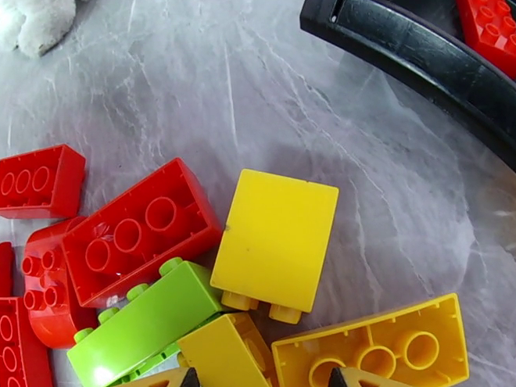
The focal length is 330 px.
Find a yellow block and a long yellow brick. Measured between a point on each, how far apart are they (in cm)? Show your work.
Yellow block: pixel (276, 237), depth ≈ 9.9 cm
Long yellow brick: pixel (378, 354), depth ≈ 9.5 cm
Gap across the image ≈ 5.0 cm
Depth gap = 9.9 - 9.5 = 0.4 cm
Distance = √(gap across the image² + depth gap²) = √(5.0² + 0.4²) = 5.0 cm
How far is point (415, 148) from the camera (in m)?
0.130
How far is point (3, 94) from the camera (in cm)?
19.8
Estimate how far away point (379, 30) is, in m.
0.106
